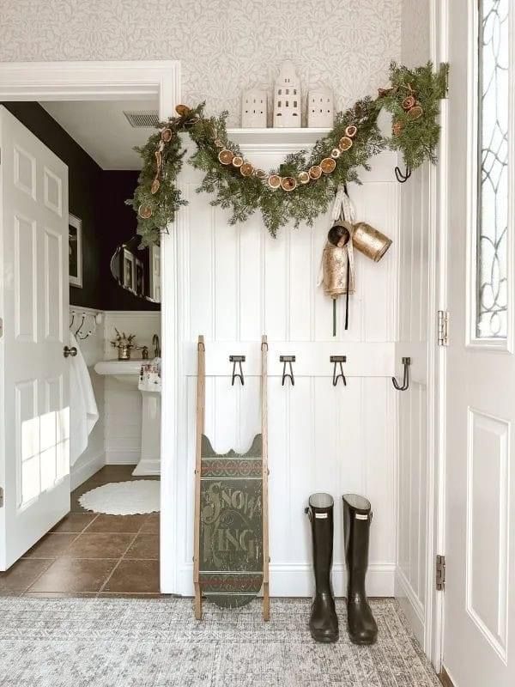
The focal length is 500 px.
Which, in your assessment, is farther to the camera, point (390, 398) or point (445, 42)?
point (390, 398)

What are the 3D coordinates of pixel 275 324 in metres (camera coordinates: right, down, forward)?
(0.07, -0.08, 2.05)

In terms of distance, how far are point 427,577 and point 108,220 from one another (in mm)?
3807

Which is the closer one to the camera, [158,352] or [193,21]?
[193,21]

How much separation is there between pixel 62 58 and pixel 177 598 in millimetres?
2241

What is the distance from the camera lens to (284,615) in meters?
1.92

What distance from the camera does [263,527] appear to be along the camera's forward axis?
189cm

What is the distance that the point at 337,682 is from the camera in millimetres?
1544

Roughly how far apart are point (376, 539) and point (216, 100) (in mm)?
1898

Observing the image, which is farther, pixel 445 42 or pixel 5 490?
pixel 5 490

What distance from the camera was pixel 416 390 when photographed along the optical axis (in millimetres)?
1820

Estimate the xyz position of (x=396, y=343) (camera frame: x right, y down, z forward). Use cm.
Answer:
(56, 0, 201)

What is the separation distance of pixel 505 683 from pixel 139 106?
10.7 ft

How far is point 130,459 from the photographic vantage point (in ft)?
14.0

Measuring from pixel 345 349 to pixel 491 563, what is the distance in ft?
3.14

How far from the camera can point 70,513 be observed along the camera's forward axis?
3088mm

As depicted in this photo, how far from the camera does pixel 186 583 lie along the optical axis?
2.05 m

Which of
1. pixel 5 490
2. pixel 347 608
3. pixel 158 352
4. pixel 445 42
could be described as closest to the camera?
pixel 445 42

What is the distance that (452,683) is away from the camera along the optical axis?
1.50 metres

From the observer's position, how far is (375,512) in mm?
2055

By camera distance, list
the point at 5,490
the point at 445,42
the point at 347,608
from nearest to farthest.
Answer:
the point at 445,42 → the point at 347,608 → the point at 5,490

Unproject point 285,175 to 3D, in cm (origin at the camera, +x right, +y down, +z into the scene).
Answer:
(10, -62, 185)

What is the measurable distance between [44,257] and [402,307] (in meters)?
1.90
